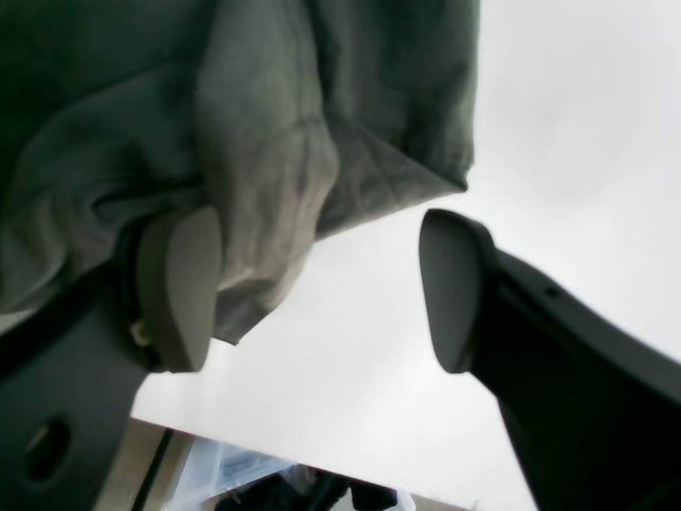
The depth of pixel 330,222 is 146 millimeters.
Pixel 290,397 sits 201 millimeters from the camera.
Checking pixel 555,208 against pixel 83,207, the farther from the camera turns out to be pixel 555,208.
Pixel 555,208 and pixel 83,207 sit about 197 millimeters from each other.
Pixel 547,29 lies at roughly 165 millimeters from the camera.
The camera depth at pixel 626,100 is 178 millimeters.
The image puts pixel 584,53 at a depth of 169 millimeters.
